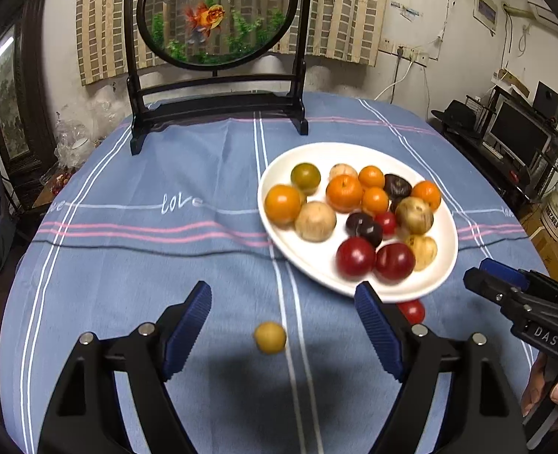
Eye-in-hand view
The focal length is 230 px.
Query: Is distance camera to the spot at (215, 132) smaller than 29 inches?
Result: yes
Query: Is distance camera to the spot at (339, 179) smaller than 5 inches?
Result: no
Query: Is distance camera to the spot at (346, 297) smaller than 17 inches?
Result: yes
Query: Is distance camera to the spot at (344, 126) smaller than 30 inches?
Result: yes
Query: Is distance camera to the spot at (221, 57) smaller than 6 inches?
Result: no
